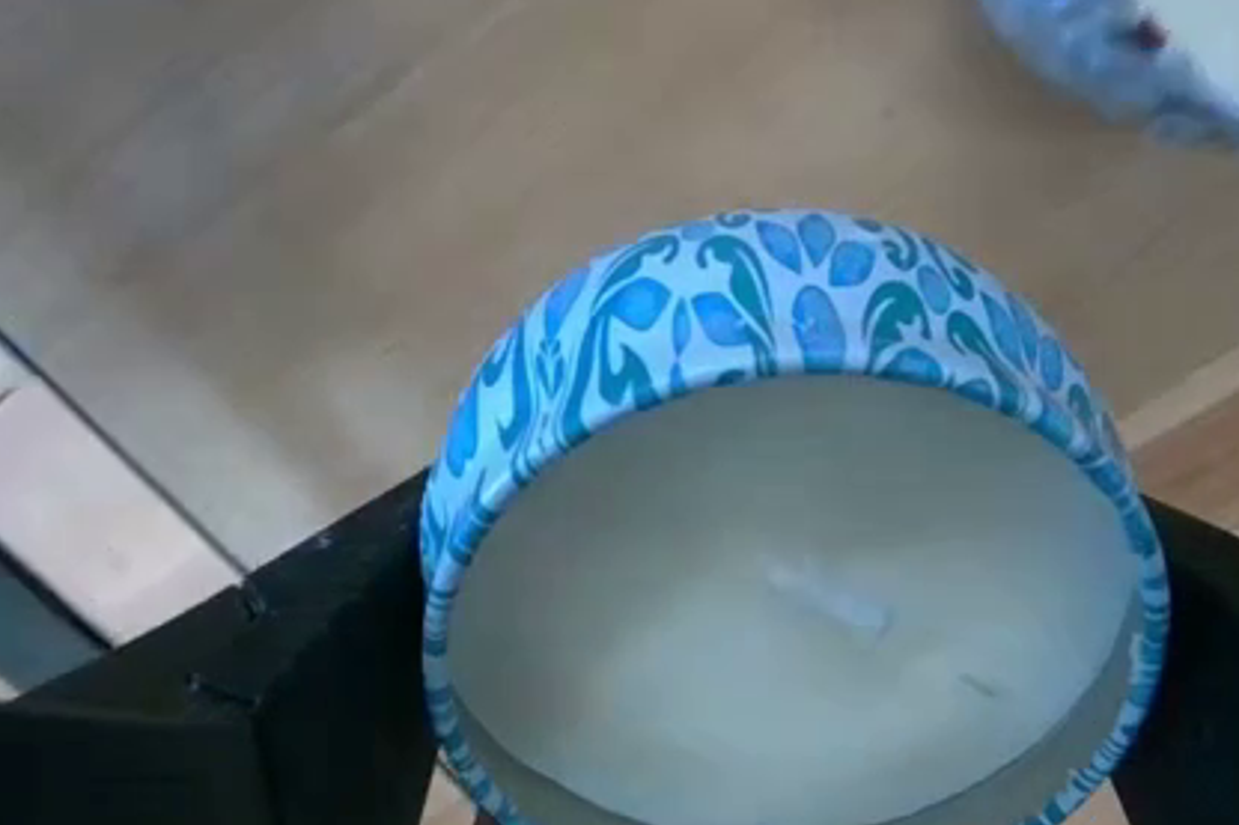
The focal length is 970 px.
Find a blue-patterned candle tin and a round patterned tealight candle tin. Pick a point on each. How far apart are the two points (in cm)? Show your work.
Blue-patterned candle tin: at (769, 296), depth ≈ 6.9 cm
Round patterned tealight candle tin: at (796, 615), depth ≈ 8.6 cm
Offset in the image plane ≈ 2.8 cm
Depth offset = 8.6 − 6.9 = 1.7 cm
Straight-line distance = √(offset in the image plane² + depth offset²) = √(2.8² + 1.7²) = 3.3 cm
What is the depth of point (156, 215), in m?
0.255
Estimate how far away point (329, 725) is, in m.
0.070
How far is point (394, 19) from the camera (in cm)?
24.0
